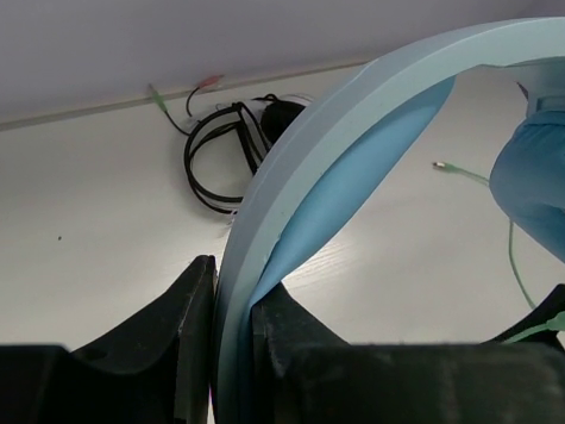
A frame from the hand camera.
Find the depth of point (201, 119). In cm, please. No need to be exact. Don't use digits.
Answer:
Sixty-six centimetres.
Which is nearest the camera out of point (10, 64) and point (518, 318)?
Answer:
Point (10, 64).
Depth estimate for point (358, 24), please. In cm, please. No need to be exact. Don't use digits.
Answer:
Seventy centimetres.
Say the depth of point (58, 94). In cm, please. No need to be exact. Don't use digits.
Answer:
Sixty centimetres.
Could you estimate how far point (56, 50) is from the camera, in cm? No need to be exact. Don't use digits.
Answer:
Fifty-three centimetres.
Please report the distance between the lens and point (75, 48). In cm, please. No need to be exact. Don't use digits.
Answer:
Fifty-three centimetres.
